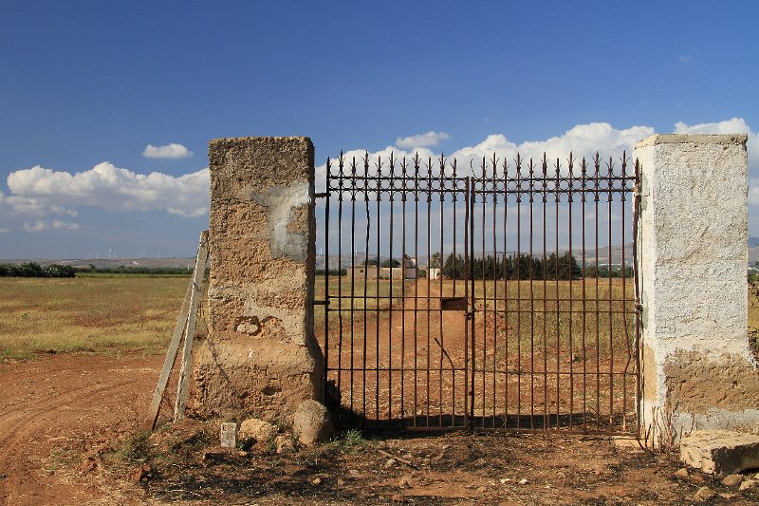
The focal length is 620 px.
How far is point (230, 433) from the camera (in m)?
5.914
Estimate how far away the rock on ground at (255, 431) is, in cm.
605.1
